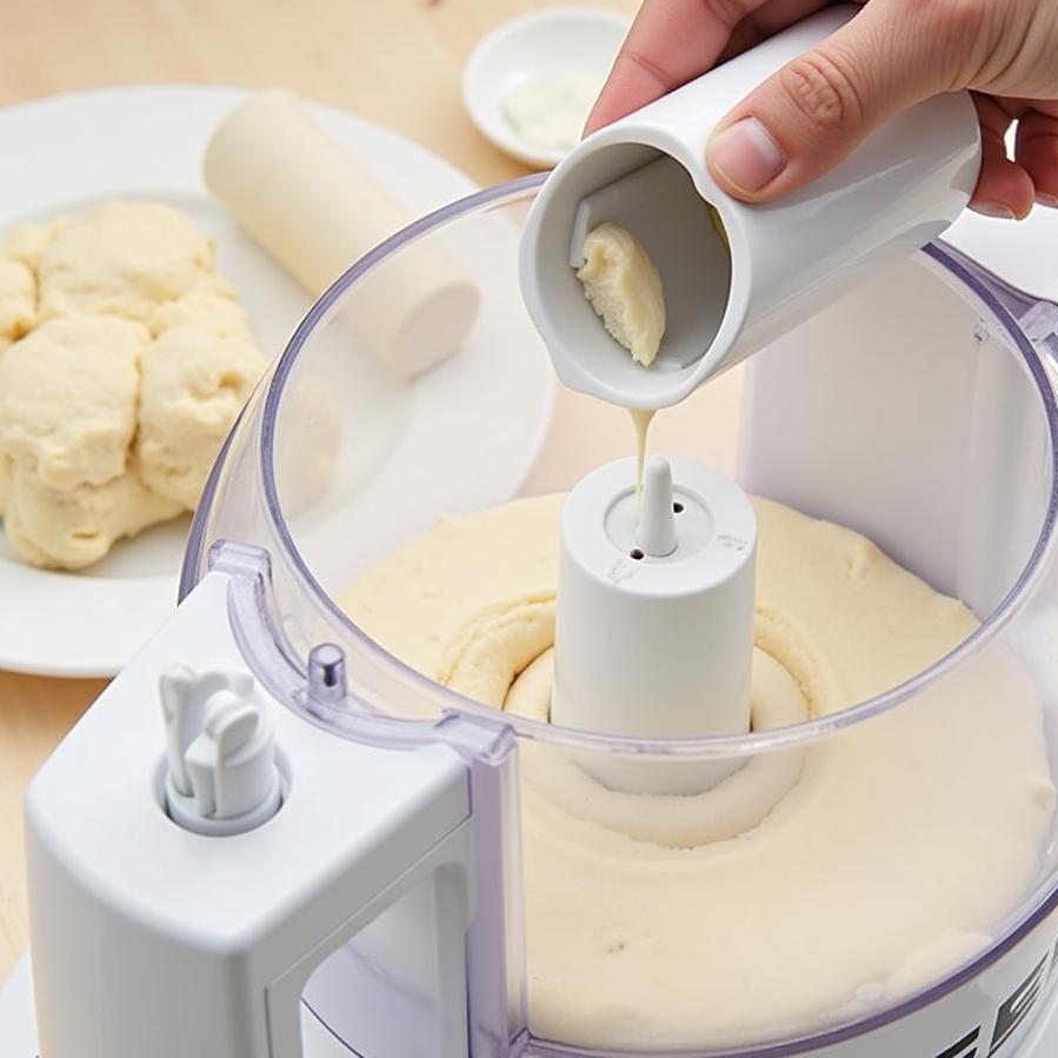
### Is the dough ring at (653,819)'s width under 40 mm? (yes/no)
No

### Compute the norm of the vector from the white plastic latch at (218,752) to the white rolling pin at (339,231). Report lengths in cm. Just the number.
36.4

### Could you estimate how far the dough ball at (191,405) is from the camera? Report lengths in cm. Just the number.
84.6

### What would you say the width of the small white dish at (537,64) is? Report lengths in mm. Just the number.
55

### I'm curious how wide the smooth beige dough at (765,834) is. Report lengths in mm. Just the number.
153

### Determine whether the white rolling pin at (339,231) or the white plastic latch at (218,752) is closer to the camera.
white plastic latch

